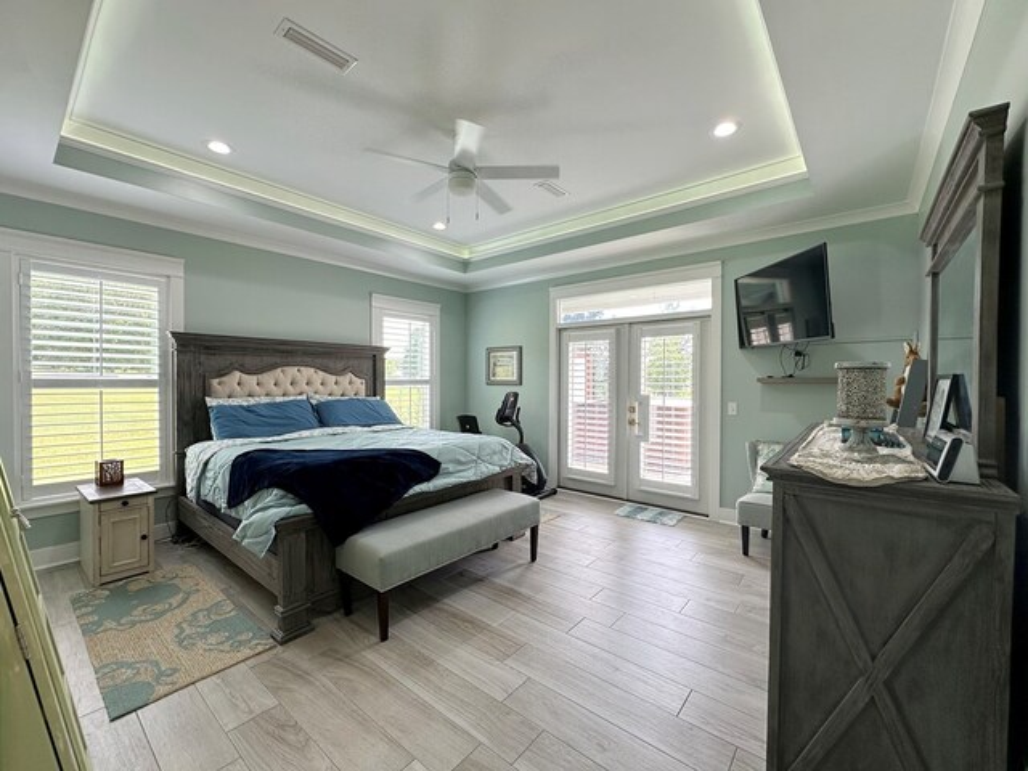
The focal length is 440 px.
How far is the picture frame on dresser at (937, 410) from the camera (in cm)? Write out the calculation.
Endpoints: (949, 374), (931, 437)
True size ≈ 24.0 cm
Apparent size = √((949 − 931)² + (437 − 374)²) = 66 px
Depth = focal length × true size ÷ apparent size = 440 × 24.0 ÷ 66 = 160.0 cm
